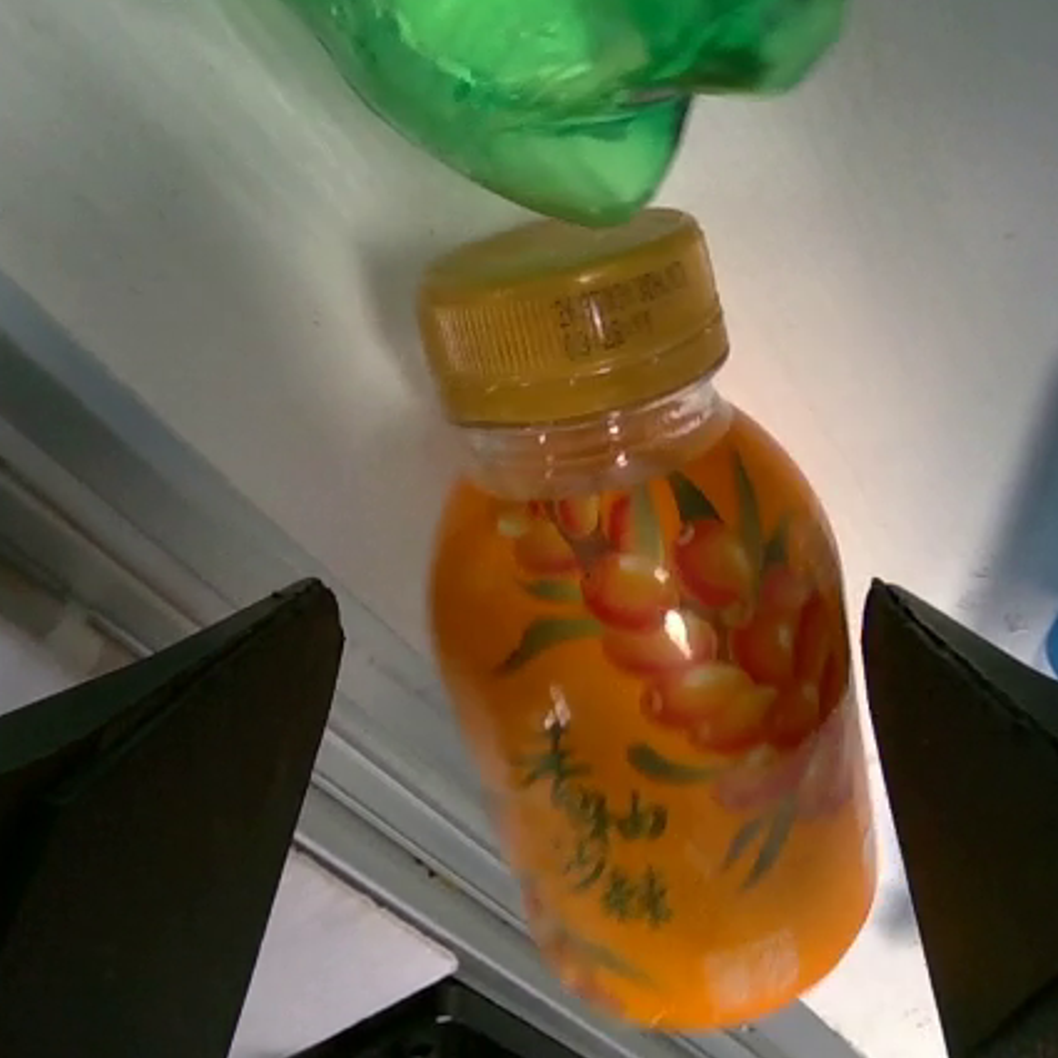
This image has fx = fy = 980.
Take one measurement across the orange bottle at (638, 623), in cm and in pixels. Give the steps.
True size ≈ 5.9 cm
Endpoints: (433, 651), (843, 596)
Size in the image = √((843 - 433)² + (651 - 596)²) = 414 px
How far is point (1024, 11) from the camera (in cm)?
14.3
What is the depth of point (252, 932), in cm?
11.8
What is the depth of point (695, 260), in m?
0.123
